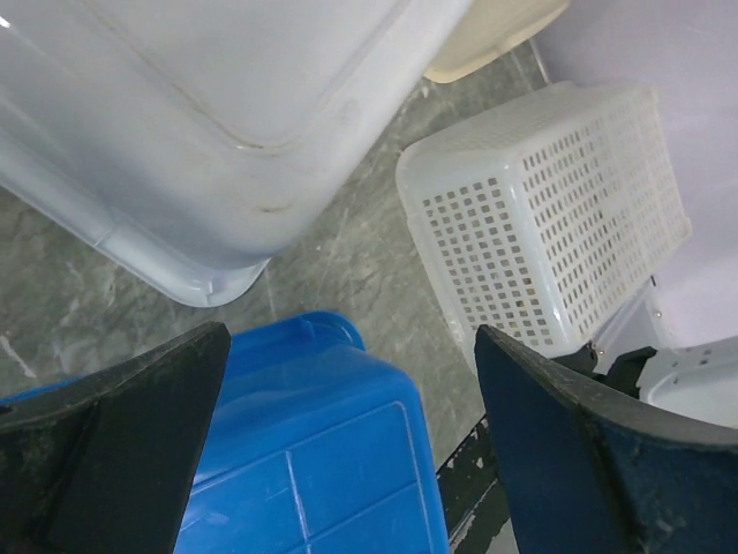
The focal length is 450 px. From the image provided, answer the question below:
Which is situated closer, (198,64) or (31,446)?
(31,446)

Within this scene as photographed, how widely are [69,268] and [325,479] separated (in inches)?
8.20

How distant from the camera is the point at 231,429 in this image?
0.713 ft

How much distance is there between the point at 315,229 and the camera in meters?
0.38

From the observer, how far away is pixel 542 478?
9.7cm

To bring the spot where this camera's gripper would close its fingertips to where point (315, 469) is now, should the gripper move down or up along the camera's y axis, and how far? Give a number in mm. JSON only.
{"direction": "down", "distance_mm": 80}

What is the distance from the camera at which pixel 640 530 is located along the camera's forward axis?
67 millimetres

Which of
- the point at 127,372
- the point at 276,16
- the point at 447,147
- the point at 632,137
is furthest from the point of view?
the point at 632,137

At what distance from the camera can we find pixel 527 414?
0.344 feet

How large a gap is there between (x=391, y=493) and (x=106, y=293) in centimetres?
22.2

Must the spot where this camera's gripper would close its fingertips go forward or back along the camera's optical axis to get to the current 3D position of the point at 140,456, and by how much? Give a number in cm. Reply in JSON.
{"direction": "back", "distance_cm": 5.8}

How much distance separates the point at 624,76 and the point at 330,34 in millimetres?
480

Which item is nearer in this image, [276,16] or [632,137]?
[276,16]

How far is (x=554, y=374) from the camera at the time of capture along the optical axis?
10.2cm

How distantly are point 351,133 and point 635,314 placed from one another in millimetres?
586

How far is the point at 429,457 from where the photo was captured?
0.28 meters

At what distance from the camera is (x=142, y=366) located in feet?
0.33

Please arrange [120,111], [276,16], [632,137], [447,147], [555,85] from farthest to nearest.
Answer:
[555,85]
[632,137]
[447,147]
[276,16]
[120,111]

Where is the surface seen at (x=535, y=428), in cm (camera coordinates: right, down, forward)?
(3.7, 3.3, 10.0)

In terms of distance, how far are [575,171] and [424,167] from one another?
0.14 meters

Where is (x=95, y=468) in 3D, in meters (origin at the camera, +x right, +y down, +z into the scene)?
(-0.046, 0.032, 0.076)

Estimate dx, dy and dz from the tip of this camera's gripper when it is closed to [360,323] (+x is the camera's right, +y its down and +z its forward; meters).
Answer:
(-0.008, 0.020, 0.253)

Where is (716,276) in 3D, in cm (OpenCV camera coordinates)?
(47.4, -0.5, 60.7)

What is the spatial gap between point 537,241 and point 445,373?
160 mm

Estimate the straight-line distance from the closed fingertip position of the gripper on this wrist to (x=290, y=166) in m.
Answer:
0.11

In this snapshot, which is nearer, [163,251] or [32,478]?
[32,478]

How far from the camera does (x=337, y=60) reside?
0.751 feet
